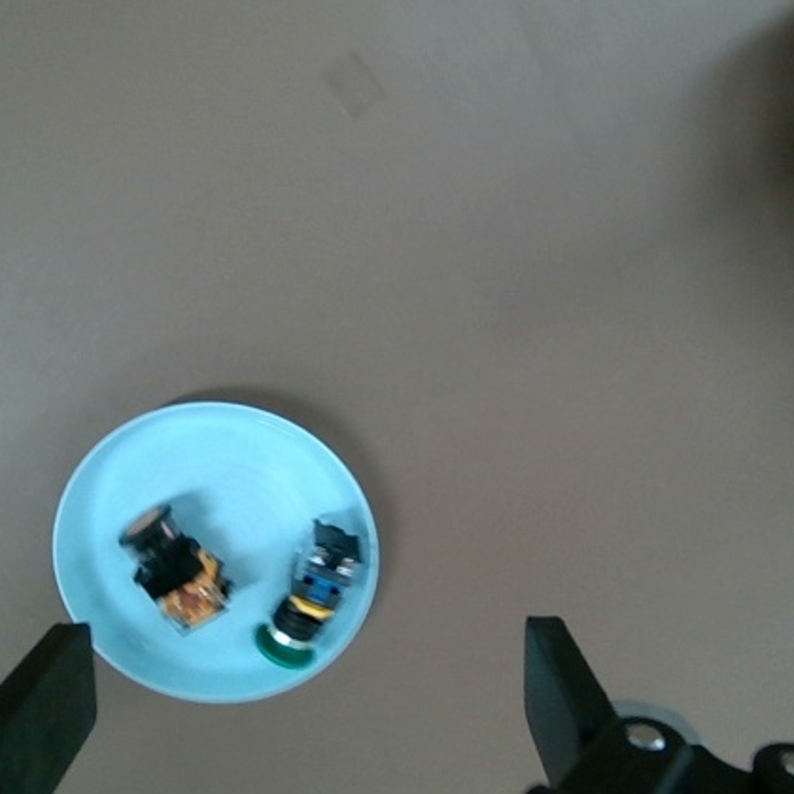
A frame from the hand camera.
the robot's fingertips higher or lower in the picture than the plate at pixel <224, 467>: lower
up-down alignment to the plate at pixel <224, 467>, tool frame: 0.9 in down
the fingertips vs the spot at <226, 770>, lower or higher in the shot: higher
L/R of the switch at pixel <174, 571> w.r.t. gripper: left
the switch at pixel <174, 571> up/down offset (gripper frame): 3.1 in down
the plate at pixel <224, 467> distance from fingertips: 10.6 in
